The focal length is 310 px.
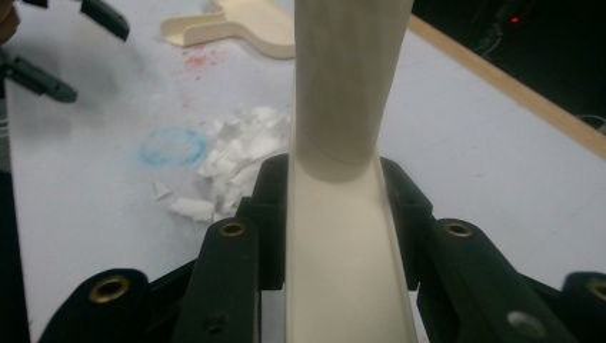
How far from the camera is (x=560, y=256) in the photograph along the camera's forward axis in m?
0.241

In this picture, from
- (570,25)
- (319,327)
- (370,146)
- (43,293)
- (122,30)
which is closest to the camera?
(319,327)

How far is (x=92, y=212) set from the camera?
20.6cm

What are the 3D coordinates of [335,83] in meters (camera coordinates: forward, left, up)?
(0.075, -0.008, 0.022)

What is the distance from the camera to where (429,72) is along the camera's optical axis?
15.57 inches

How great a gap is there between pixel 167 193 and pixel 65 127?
111 mm

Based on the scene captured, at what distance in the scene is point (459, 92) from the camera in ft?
1.232

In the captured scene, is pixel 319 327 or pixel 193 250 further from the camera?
pixel 193 250

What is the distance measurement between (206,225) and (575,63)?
1771mm

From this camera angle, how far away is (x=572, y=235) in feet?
0.844

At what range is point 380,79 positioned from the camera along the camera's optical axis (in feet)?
0.249

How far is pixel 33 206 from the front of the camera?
0.666 feet

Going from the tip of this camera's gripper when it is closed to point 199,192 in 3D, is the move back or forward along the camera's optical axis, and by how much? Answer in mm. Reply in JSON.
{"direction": "forward", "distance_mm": 116}

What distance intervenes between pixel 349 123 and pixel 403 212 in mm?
27

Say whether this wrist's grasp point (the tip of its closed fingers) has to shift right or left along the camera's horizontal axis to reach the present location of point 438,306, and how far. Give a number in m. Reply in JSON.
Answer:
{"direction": "right", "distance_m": 0.021}

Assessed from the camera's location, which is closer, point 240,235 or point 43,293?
point 240,235

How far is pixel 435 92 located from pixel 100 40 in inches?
14.92

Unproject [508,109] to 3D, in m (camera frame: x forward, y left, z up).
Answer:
(0.366, -0.246, 0.075)

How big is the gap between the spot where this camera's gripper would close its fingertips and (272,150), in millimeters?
156

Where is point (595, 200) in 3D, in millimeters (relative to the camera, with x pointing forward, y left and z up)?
(288, -274, -26)

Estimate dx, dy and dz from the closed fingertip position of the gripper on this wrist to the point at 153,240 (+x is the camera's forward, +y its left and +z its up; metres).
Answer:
(0.088, 0.105, -0.036)

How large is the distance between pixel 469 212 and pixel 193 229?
8.55 inches

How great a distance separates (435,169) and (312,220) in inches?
9.18

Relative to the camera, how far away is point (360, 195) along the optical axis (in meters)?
0.087

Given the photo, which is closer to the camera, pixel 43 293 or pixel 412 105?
pixel 43 293

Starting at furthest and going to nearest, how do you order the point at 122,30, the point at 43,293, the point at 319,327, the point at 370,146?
the point at 122,30 > the point at 43,293 > the point at 370,146 > the point at 319,327

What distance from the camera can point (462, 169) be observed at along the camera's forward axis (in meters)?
0.287
